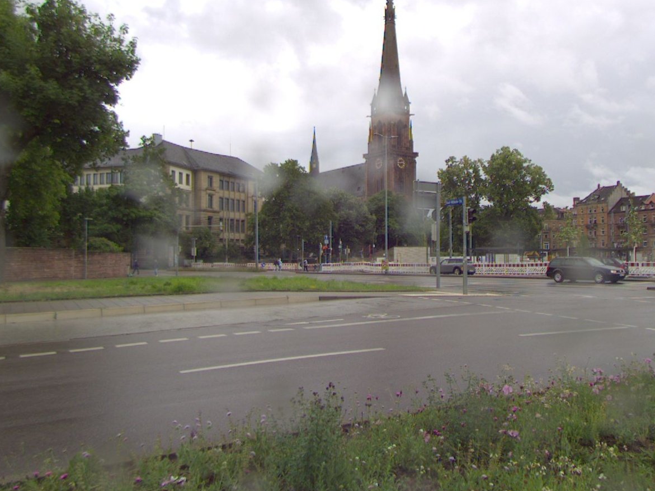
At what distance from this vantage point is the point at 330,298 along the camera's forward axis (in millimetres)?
16009

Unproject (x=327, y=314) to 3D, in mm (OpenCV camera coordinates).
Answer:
(-1, 1465, 12123)

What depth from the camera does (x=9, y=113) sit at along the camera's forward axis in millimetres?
18636

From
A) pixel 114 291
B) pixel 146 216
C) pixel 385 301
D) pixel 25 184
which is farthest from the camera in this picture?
pixel 146 216

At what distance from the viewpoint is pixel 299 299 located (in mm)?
16069

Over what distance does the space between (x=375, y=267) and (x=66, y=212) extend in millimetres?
32953

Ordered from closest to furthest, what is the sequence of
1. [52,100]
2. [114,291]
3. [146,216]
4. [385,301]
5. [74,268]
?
[385,301] → [114,291] → [52,100] → [74,268] → [146,216]

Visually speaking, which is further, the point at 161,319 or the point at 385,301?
the point at 385,301

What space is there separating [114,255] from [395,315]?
143 ft

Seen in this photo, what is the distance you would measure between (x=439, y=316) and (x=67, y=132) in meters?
14.7

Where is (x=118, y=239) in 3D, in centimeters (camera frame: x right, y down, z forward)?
(-2106, -62, 5608)

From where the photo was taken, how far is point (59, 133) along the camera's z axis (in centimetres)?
1904

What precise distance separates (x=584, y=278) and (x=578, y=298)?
1582cm

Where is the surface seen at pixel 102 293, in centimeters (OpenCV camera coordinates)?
(-657, 134, 1625)

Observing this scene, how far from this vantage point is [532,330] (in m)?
9.55

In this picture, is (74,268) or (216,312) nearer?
(216,312)

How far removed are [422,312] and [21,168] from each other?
3137 centimetres

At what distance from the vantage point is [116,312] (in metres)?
13.6

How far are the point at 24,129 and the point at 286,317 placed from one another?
501 inches

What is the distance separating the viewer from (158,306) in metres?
14.2

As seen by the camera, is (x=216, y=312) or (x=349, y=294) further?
(x=349, y=294)

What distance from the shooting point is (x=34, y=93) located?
17.4 meters

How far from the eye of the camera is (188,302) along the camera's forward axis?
1462 centimetres
